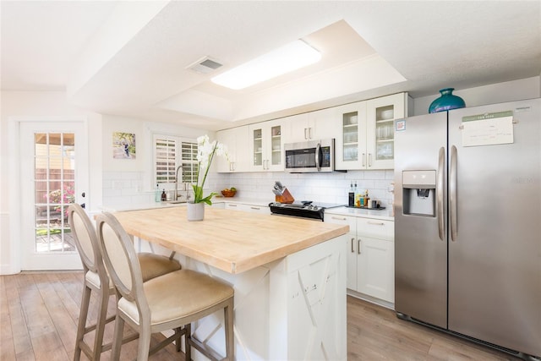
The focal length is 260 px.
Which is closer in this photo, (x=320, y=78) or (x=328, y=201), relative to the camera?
(x=320, y=78)

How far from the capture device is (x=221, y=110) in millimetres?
3969

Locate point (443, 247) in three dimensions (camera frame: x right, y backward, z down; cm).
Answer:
(138, -211, 53)

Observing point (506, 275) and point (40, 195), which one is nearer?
point (506, 275)

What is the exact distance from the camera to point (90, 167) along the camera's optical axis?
3.60 metres

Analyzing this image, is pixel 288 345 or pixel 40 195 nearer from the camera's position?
pixel 288 345

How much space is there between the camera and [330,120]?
3.28 m

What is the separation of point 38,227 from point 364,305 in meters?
4.33

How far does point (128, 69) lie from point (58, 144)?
2364mm

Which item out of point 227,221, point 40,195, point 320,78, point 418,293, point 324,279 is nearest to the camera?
point 324,279

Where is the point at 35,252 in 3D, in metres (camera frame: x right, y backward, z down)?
(-3.24, -3.64, 0.99)

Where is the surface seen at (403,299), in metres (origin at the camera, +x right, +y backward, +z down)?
(1.18, -2.34, 1.06)

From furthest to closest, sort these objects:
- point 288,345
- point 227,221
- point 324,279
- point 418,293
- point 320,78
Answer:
point 320,78, point 418,293, point 227,221, point 324,279, point 288,345

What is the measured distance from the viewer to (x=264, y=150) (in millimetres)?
4047

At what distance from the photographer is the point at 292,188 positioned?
4.10 meters

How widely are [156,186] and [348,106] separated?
2.99m

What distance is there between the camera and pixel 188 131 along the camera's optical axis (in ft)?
14.6

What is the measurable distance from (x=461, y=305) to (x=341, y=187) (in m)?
1.82

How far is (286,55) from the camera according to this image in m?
2.47

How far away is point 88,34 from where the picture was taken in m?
2.23

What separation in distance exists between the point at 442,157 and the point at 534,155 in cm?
52

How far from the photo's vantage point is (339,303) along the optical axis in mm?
1592

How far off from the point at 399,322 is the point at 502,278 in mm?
886
